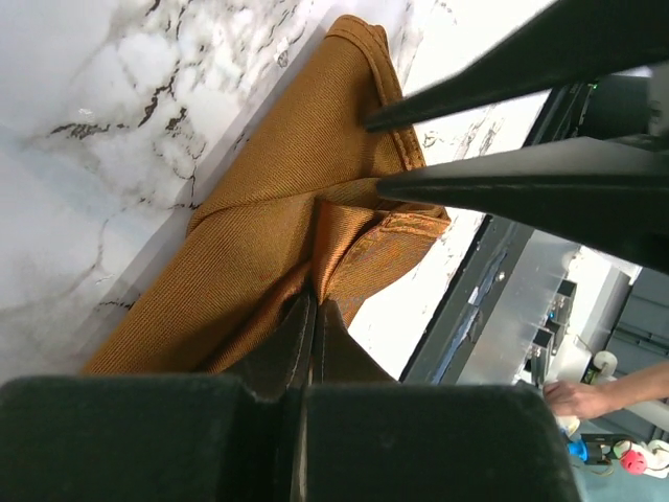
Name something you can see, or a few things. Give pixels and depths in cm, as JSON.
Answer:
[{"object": "napkin", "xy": [261, 209], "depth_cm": 11.3}]

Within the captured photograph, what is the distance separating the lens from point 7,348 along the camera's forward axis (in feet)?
0.281

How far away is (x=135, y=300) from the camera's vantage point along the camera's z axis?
10.5 centimetres

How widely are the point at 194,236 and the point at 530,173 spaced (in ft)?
0.276

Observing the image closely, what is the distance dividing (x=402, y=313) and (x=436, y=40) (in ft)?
0.475

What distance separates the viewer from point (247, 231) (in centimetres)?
11.2

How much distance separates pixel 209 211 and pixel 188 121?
0.023 metres

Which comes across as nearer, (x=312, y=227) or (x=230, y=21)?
(x=230, y=21)

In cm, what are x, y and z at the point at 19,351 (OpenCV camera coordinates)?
(-6.9, 2.1, 8.8)

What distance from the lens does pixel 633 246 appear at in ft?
0.252

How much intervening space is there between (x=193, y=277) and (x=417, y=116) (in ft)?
0.235

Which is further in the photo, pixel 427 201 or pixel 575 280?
pixel 575 280

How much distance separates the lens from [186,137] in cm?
10.1

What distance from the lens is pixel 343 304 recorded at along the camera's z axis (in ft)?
0.514

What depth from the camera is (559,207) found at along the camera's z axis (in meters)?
0.086

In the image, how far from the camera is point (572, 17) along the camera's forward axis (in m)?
0.070

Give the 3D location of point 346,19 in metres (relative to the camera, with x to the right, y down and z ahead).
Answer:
(0.003, -0.070, 0.120)

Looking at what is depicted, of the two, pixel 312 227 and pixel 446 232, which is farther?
pixel 446 232
